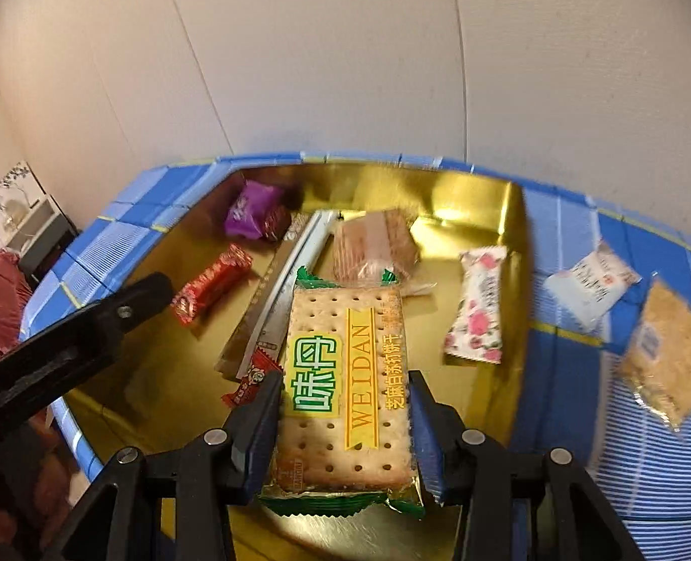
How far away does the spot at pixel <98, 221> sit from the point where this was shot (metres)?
Around 0.485 metres
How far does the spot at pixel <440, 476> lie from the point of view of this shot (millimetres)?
Around 64 millimetres
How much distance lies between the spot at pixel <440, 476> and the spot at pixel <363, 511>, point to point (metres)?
Around 0.091 metres
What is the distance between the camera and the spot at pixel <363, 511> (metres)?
Around 0.124 metres
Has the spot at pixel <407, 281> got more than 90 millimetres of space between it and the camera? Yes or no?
Yes
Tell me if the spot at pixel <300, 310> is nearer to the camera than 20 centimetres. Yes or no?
Yes
